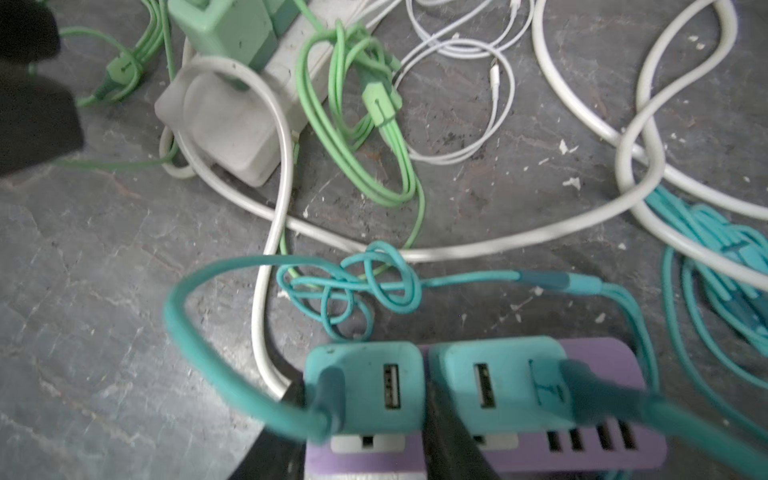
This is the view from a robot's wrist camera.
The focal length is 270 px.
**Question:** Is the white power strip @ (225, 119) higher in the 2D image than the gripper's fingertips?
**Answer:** Yes.

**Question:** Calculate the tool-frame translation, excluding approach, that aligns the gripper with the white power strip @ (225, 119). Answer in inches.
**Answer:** Left 3.4 inches / up 3.0 inches.

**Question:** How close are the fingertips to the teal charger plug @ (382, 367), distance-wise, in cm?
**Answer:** 1.4 centimeters.

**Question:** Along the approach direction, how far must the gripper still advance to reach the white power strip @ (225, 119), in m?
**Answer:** 0.120 meters.

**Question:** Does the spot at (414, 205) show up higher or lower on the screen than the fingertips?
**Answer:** Higher.

